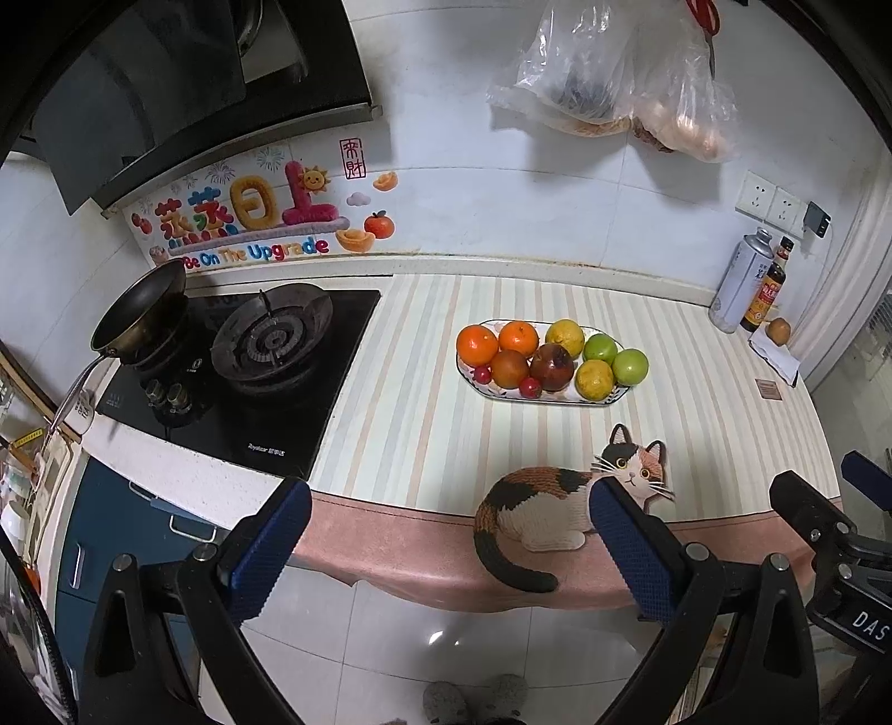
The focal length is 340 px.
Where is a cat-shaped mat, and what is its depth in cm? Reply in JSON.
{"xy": [562, 498], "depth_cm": 39.6}
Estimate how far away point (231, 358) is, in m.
0.526
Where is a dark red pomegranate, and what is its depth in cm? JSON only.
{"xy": [551, 365], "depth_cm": 44.3}
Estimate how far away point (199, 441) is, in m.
0.459
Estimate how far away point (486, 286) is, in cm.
65.9
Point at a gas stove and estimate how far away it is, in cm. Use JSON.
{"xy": [267, 346], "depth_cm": 56.1}
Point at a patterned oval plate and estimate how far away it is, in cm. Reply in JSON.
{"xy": [604, 398], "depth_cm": 44.8}
